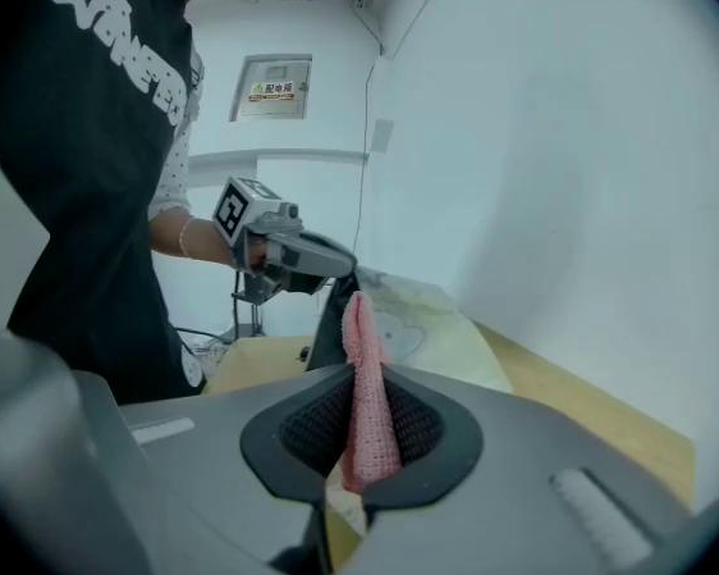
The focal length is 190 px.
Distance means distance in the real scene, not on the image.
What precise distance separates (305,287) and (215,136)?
1.234m

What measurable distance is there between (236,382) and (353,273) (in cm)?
26.2

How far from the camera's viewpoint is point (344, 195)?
42.32 inches

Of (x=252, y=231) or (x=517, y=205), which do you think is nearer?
(x=252, y=231)

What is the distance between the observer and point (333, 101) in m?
0.850

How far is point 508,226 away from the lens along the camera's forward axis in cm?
36.2

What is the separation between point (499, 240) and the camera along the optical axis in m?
0.394

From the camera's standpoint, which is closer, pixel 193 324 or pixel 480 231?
pixel 480 231

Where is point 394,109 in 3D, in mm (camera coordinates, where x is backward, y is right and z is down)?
(-802, 191, -979)

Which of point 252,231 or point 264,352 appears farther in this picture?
point 264,352

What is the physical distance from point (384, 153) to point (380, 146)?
0.148ft

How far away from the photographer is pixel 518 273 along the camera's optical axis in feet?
1.154

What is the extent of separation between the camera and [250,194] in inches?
7.26

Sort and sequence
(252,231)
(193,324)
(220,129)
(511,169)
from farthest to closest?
(193,324)
(220,129)
(511,169)
(252,231)

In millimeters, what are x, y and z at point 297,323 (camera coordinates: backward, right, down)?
(-1236, -407, 238)

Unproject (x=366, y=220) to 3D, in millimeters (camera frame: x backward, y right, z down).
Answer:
(-1142, 43, -411)

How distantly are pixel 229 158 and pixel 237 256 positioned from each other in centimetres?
116.8

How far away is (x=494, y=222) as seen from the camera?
0.400 meters

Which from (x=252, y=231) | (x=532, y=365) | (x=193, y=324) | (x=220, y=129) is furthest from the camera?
(x=193, y=324)

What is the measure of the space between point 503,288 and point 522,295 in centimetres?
5.4

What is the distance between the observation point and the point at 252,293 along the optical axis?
0.802ft

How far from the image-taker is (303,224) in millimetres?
1067

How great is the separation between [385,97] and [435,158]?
0.716 meters
